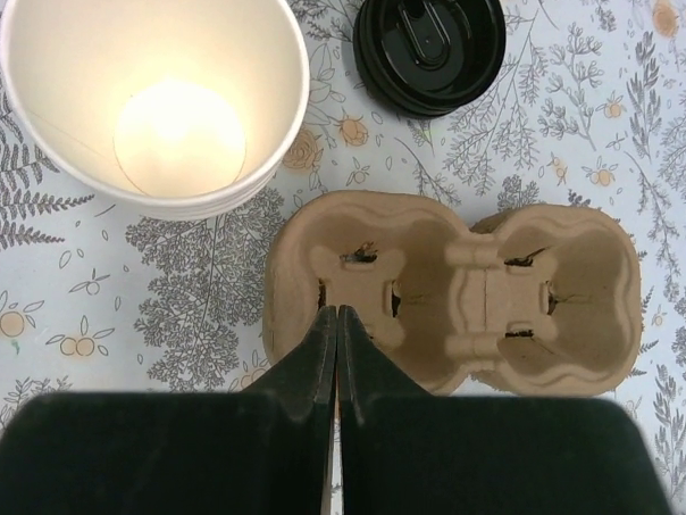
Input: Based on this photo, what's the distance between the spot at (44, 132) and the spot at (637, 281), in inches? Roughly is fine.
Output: Around 12 in
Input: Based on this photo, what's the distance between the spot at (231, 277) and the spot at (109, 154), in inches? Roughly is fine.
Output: Around 4 in
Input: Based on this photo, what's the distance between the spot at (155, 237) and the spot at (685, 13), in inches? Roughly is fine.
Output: Around 19 in
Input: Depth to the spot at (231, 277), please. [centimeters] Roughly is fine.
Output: Around 26 cm
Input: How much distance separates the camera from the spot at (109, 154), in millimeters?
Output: Around 195 mm
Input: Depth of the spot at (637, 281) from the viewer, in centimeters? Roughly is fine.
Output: Around 26 cm
